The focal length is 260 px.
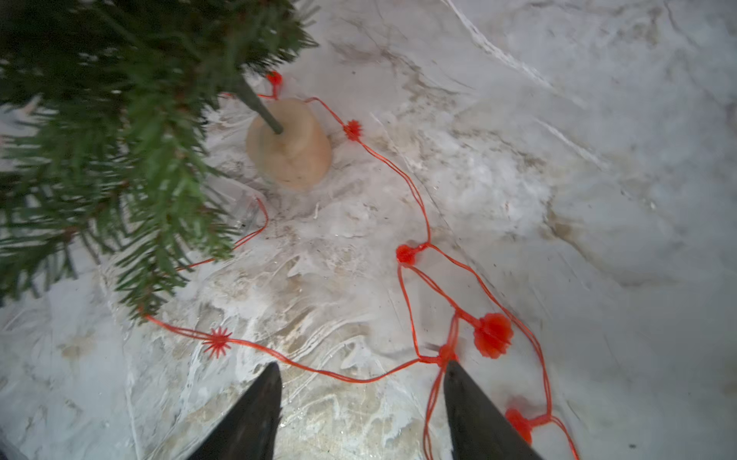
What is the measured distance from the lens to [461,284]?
21.3cm

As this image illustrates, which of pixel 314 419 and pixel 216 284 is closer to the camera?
pixel 314 419

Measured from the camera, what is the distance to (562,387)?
0.178m

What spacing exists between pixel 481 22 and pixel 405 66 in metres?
0.093

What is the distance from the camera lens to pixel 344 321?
0.228m

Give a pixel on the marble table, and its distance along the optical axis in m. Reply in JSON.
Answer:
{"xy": [598, 159], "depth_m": 0.214}

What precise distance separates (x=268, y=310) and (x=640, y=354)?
11.34 inches

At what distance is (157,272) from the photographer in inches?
5.41

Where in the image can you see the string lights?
[411,255]

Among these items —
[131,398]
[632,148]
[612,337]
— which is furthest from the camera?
[131,398]

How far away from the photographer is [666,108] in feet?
0.695

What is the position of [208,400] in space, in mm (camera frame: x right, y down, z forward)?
(-143, 149, 239)

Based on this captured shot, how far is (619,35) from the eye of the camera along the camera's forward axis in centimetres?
24.0

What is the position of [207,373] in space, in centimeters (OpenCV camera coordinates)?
(-14.8, 13.0, 24.7)

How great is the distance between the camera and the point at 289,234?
26.8 centimetres

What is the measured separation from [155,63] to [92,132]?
48mm

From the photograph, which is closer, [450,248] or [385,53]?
[450,248]

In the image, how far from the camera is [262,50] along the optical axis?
128mm

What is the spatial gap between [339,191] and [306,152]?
5.0 centimetres
